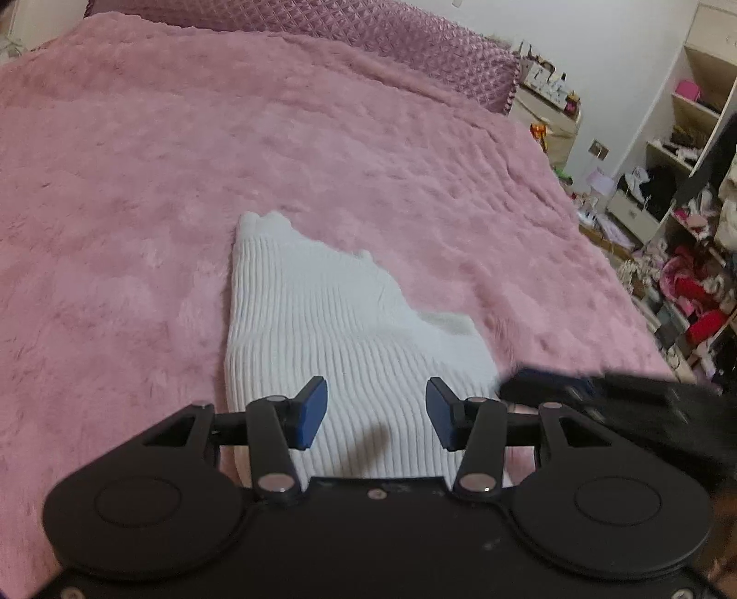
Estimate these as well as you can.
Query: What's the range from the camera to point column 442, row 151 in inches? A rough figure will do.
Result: It's roughly 34 inches from the lens.
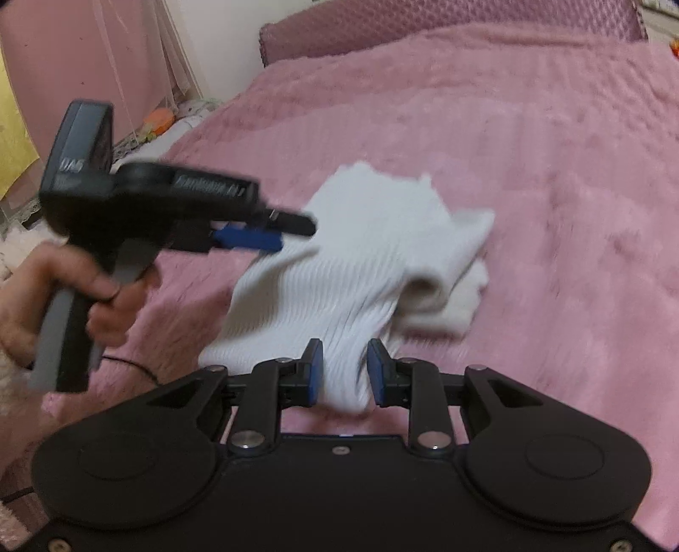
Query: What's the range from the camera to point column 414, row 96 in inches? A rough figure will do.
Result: It's roughly 30 inches from the lens.
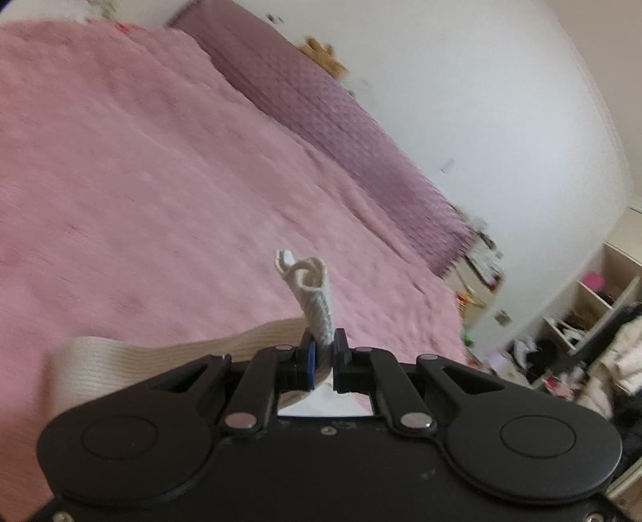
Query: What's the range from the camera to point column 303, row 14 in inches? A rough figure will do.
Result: It's roughly 47 inches from the lens.
